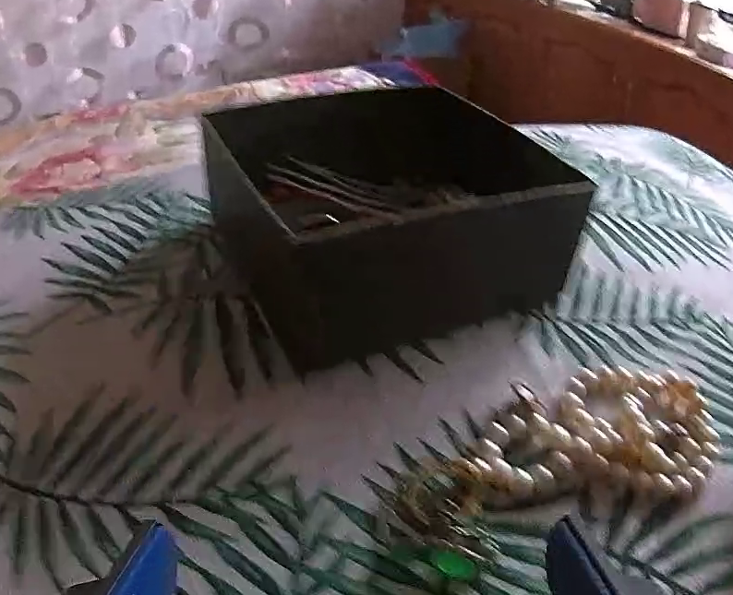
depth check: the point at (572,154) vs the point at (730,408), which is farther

point at (572,154)

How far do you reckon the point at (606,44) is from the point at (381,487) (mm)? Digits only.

1582

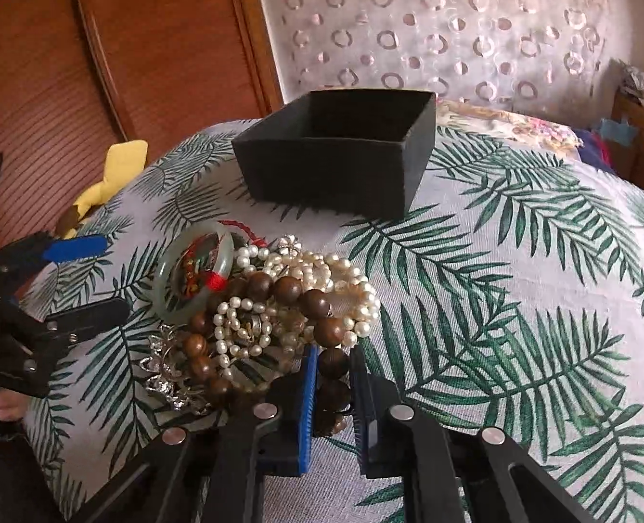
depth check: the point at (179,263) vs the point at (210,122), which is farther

point at (210,122)

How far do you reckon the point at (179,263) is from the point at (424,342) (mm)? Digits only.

160

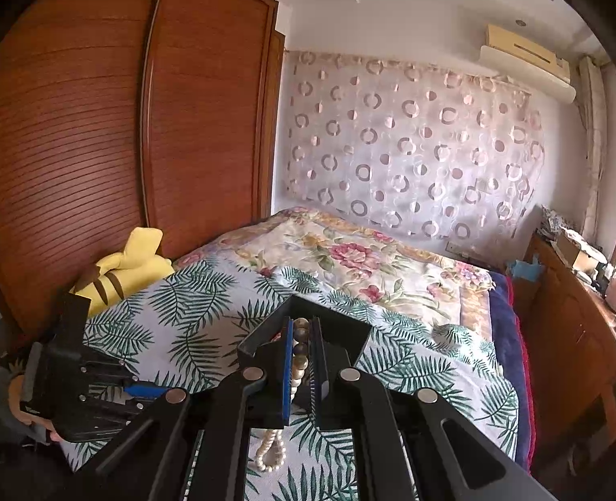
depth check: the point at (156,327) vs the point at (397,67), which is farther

point at (397,67)

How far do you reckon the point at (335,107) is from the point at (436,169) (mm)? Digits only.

997

